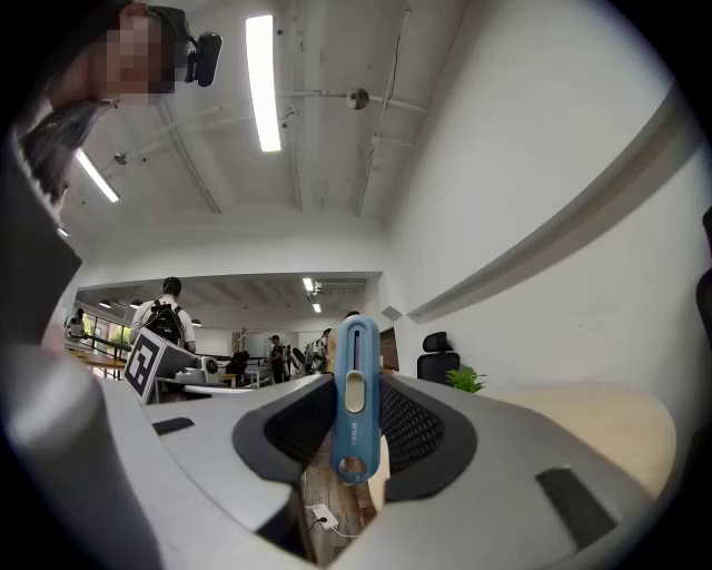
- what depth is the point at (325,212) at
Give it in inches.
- 102.4 in
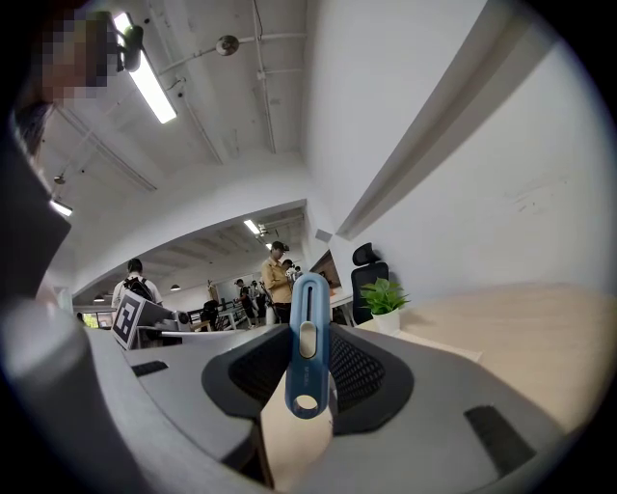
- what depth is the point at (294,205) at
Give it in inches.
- 86.4 in
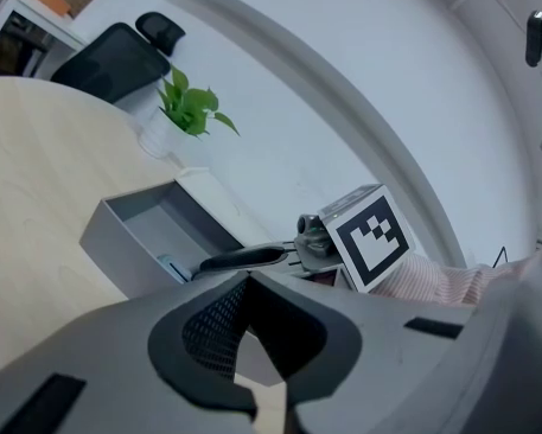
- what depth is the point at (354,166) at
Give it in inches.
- 34.5 in
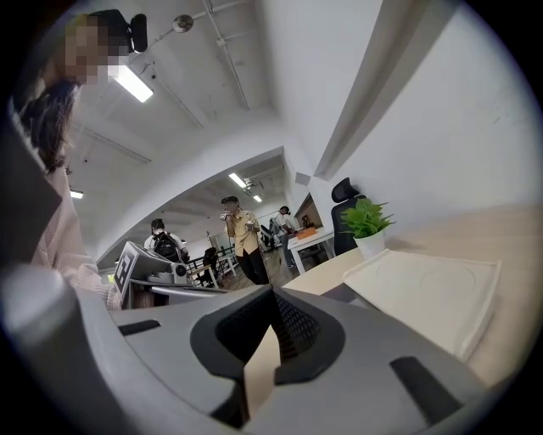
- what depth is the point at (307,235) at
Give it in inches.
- 69.5 in
